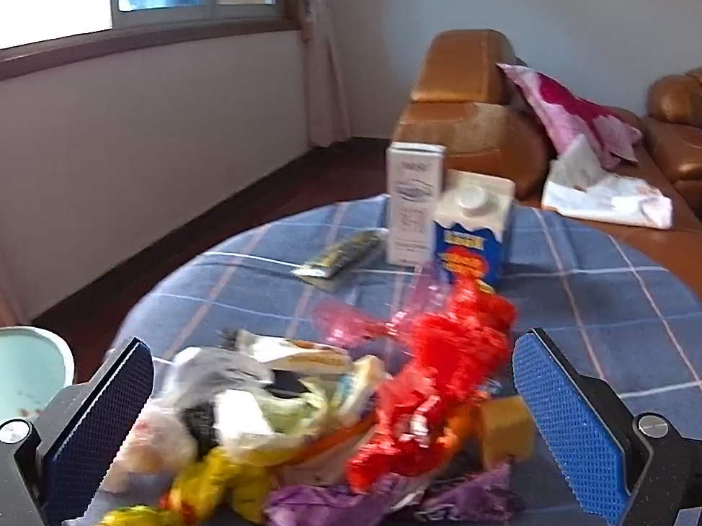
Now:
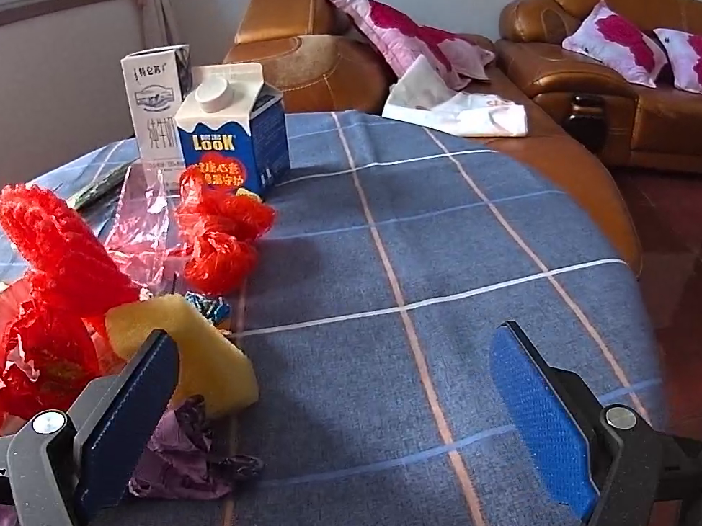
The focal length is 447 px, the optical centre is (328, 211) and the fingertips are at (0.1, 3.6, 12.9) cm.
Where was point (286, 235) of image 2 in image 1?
[521, 328]
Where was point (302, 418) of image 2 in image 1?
[547, 469]
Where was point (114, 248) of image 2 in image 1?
[401, 328]
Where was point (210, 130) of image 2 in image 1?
[465, 230]
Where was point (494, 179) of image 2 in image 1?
[666, 298]
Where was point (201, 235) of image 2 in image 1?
[476, 328]
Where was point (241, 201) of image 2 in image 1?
[499, 301]
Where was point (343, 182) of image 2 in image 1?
[555, 284]
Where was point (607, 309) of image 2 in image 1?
out of view
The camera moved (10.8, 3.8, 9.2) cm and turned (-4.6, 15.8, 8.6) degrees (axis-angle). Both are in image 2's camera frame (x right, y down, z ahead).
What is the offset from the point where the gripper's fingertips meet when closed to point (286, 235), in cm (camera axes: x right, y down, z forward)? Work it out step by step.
In image 1: (521, 328)
Lens distortion: too large to triangulate
Depth by eye ≈ 31.6 cm
Right of the camera = (x - centre x) · depth / focal length = (286 - 328) · 31.6 / 447 = -3.0 cm
Down from the camera = (y - centre y) · depth / focal length = (235 - 211) · 31.6 / 447 = 1.7 cm
Offset = (right, down, depth) - fingertips = (-3.0, 1.7, 31.6) - (0.1, 3.6, 12.9) = (-3.1, -1.9, 18.7) cm
Between the fingers? no
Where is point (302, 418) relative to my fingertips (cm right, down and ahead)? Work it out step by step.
In image 1: (547, 469)
Lens distortion: too large to triangulate
Depth by eye ≈ 18.1 cm
Right of the camera ≈ -1.2 cm
Down from the camera ≈ 9.1 cm
Offset = (right, down, depth) - fingertips = (-1.2, 9.1, 18.1) - (0.1, 3.6, 12.9) = (-1.3, 5.5, 5.2) cm
Between the fingers? no
